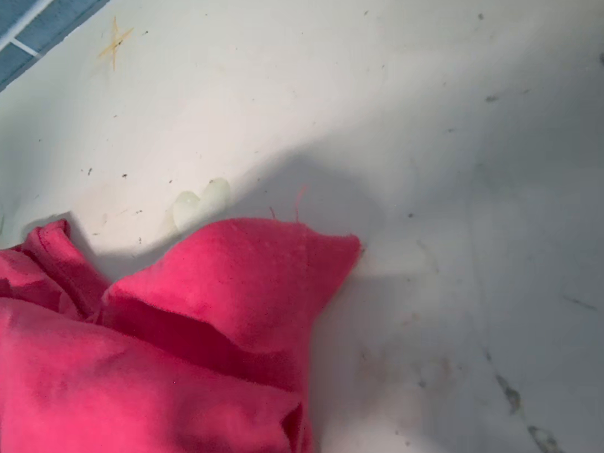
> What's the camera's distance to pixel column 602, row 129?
approximately 0.114 meters
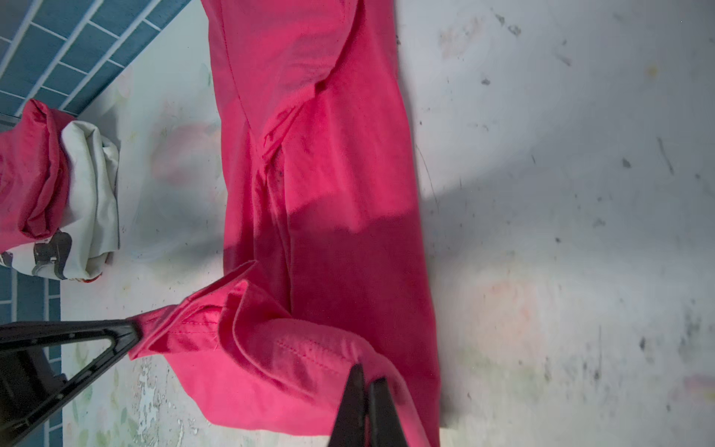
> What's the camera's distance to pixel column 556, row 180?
approximately 0.150 meters
